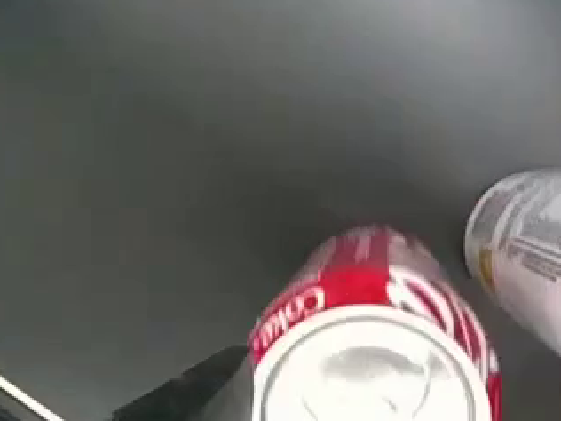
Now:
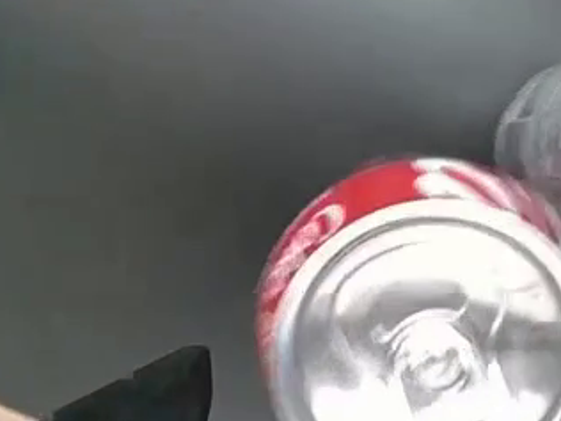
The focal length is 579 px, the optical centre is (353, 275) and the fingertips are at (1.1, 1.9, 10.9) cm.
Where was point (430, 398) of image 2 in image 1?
out of view
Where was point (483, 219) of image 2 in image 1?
[427, 330]
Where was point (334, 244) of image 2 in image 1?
[312, 323]
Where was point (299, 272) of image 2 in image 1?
[281, 338]
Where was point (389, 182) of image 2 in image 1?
[365, 282]
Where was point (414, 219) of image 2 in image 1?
[376, 317]
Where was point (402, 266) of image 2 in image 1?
[360, 348]
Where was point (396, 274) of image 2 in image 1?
[354, 353]
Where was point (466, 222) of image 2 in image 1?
[414, 329]
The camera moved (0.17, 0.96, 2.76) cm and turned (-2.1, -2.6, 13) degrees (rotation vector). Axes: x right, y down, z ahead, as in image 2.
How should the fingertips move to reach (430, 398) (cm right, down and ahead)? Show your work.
Same point in image 1: out of view, so can't triangulate
Depth by eye ≈ 10.0 cm
Right of the camera = (x - centre x) * depth / focal length = (430 - 353) * 10.0 / 579 = 1.3 cm
Down from the camera = (y - centre y) * depth / focal length = (398 - 275) * 10.0 / 579 = 2.1 cm
Offset = (right, down, depth) - fingertips = (1.3, 2.1, 10.0) - (1.1, 1.9, 10.9) = (0.2, 0.2, -0.9) cm
Would closing now pinch that exact spot? yes
